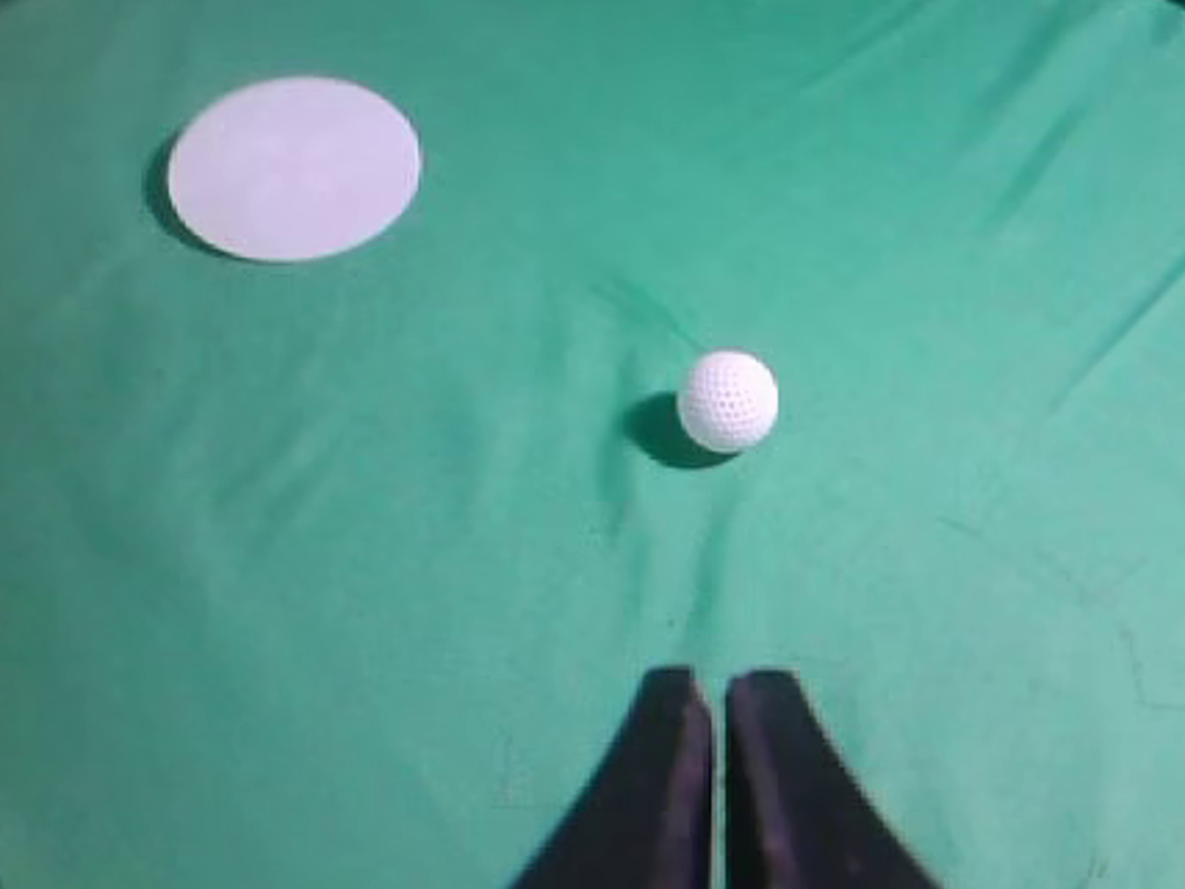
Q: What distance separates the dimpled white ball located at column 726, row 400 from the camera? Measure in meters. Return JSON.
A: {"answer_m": 0.518}
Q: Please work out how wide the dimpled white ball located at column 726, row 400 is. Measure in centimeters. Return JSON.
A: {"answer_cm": 3.8}
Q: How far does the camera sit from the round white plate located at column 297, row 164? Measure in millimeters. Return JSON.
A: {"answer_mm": 674}
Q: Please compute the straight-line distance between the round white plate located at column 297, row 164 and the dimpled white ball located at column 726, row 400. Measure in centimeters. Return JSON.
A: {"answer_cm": 28.6}
